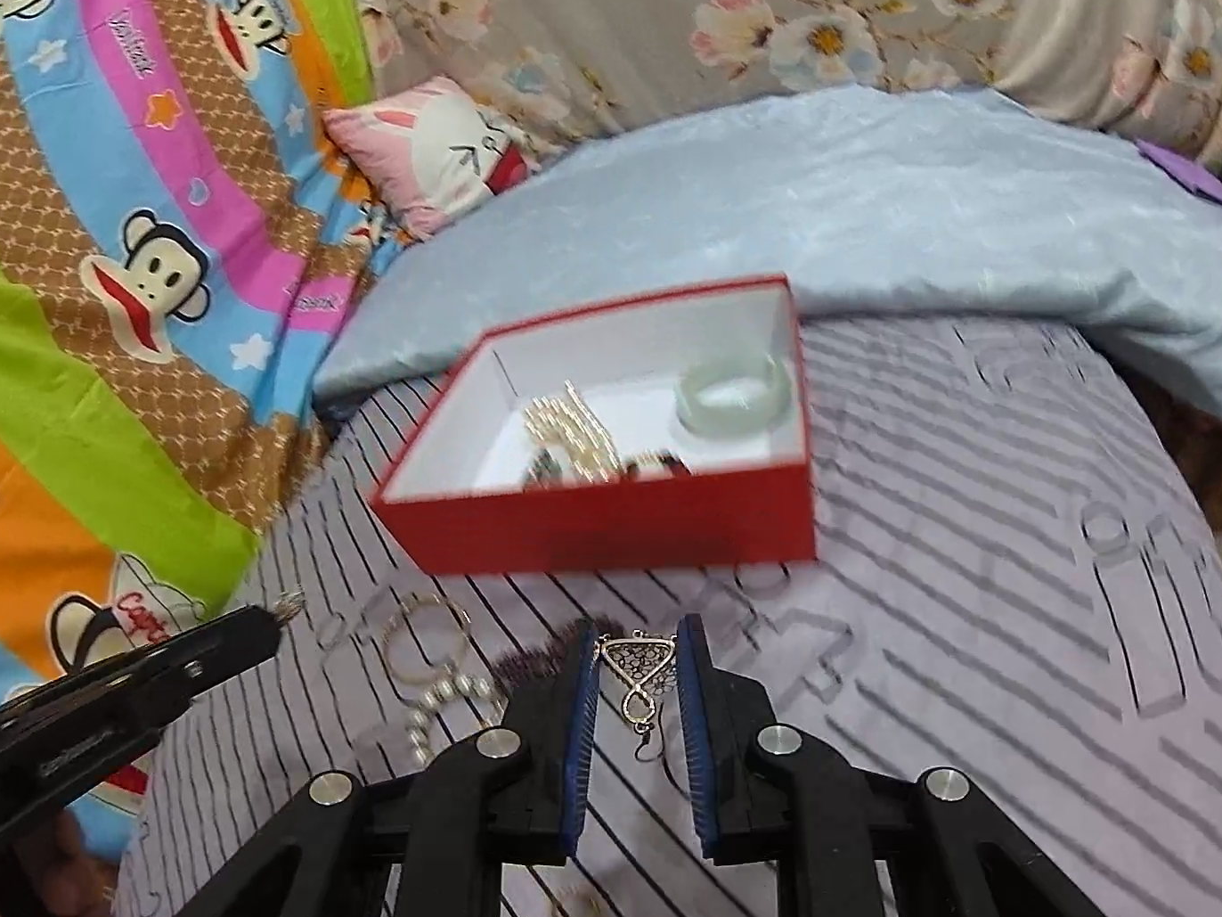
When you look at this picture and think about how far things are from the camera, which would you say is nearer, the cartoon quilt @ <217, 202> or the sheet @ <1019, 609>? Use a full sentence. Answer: In this photo, of the cartoon quilt @ <217, 202> and the sheet @ <1019, 609>, the one closer to the camera is the sheet.
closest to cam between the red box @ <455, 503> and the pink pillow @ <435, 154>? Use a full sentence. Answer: Checking the red box @ <455, 503> against the pink pillow @ <435, 154>, the one with less depth is the red box.
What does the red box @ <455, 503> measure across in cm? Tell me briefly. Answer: For the red box @ <455, 503>, the width is 24.8 cm.
